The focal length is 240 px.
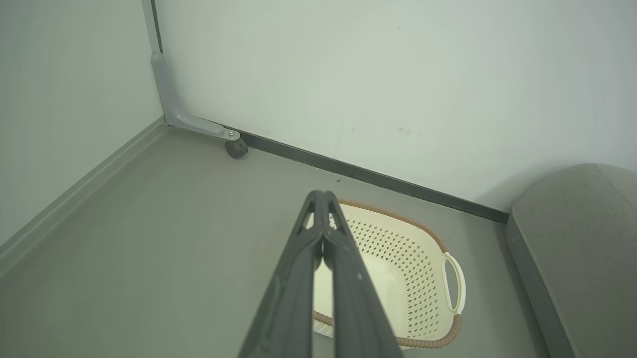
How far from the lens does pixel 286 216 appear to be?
0.64 metres

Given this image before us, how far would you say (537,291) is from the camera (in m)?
0.55

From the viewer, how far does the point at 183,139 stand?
0.75 m

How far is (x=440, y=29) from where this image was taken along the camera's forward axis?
47.0 centimetres

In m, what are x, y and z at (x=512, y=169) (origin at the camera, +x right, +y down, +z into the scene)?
(0.525, -0.063, 0.643)

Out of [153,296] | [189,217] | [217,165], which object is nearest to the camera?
[153,296]

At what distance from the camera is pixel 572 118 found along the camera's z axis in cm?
51.6

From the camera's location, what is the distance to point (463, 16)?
1.467 feet

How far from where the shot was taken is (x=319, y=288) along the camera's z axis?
486mm

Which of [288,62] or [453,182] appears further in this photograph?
[453,182]

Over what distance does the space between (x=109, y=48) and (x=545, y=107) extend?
3.092ft

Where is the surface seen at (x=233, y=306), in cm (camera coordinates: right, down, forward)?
(-16.9, 22.6, 47.5)

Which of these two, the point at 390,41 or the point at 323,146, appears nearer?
the point at 390,41

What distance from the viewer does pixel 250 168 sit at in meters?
0.73

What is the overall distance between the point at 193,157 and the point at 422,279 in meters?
0.69

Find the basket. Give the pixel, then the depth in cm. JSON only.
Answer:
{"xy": [403, 278], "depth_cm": 56.5}

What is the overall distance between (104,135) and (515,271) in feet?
3.66

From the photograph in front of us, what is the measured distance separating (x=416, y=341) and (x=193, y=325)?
1.270 ft
